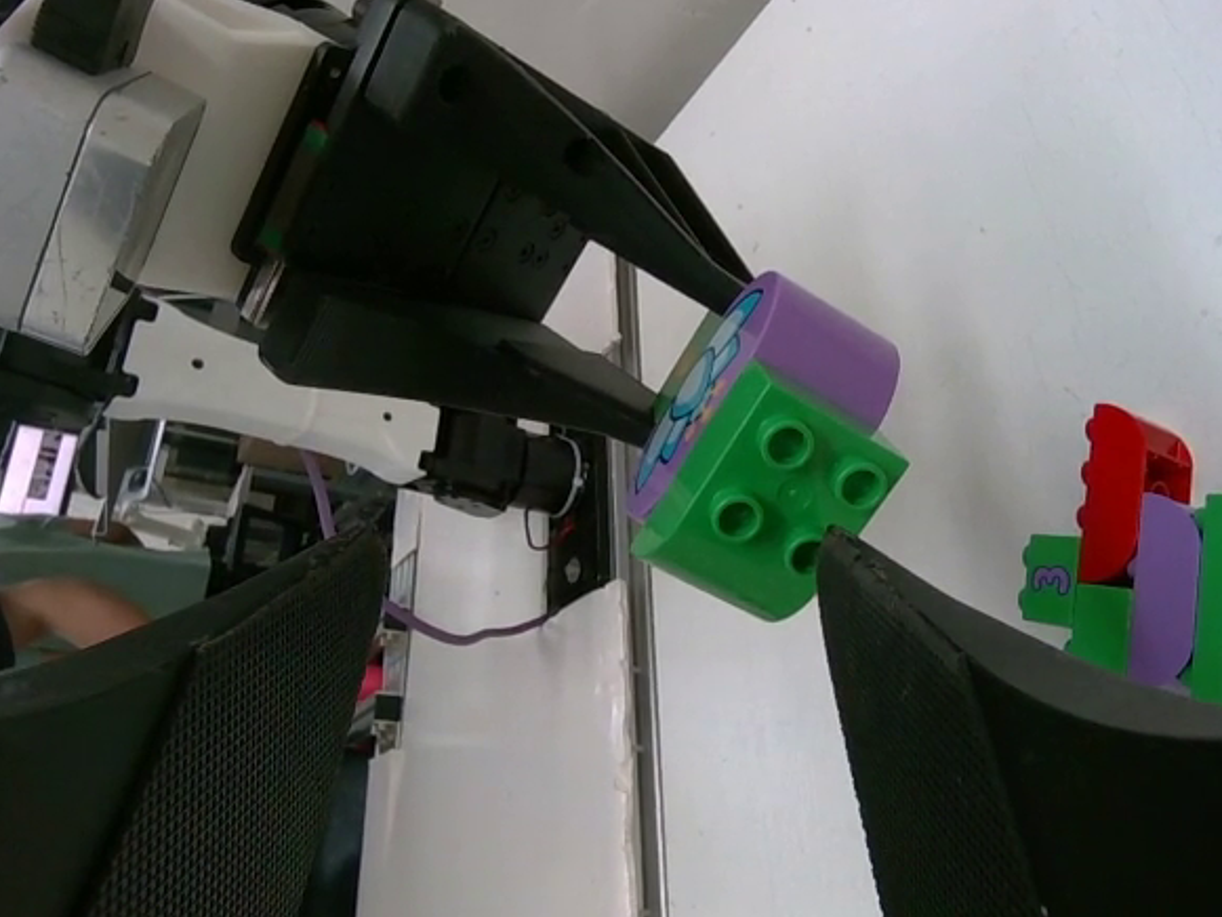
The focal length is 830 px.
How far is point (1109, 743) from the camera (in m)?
0.06
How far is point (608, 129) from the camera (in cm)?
21.5
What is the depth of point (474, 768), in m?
0.74
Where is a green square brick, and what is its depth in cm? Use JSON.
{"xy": [777, 470], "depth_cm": 14.6}
